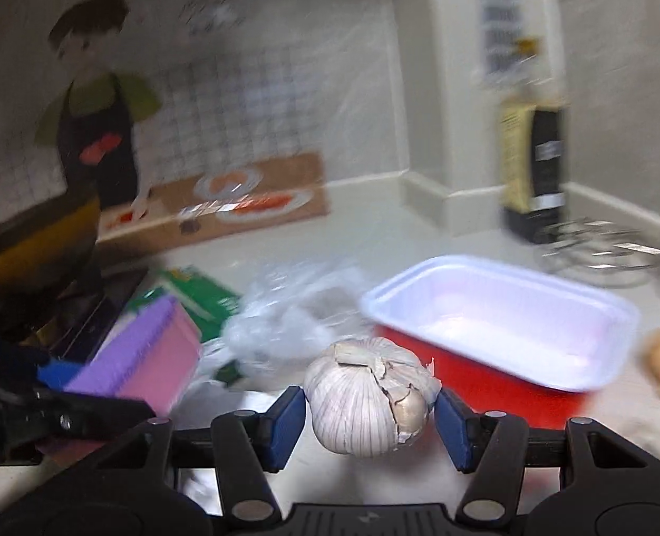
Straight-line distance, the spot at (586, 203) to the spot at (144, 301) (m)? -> 0.600 m
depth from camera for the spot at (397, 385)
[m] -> 0.120 m
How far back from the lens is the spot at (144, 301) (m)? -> 0.454 m
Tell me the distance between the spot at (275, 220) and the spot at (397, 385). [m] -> 0.582 m
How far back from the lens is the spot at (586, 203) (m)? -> 0.456 m
